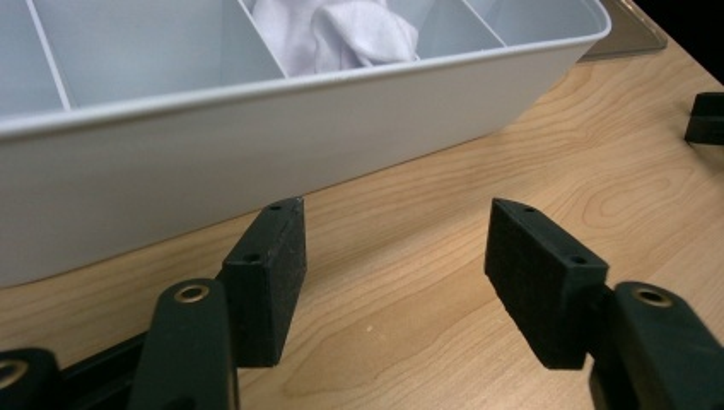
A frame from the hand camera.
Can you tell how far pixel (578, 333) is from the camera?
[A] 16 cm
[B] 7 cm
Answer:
B
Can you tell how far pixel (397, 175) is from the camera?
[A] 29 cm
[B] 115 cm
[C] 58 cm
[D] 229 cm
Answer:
A
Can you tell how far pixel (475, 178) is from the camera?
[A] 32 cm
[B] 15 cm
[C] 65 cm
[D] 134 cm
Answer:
A
